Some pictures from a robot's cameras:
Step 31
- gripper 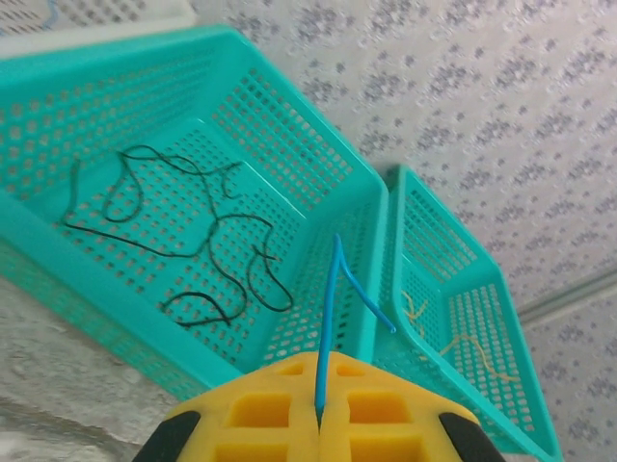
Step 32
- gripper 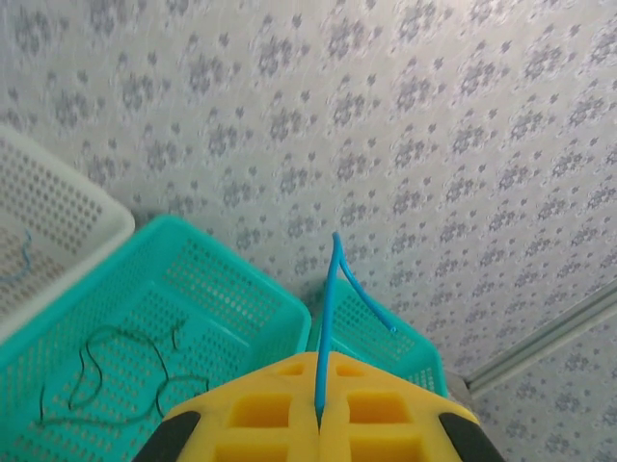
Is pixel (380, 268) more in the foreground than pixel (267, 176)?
nope
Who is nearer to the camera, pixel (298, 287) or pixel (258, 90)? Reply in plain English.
Pixel (258, 90), by the look of it.
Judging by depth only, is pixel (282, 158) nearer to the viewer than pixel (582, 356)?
yep
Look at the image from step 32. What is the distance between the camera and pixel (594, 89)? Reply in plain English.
It's about 52.2 cm away.
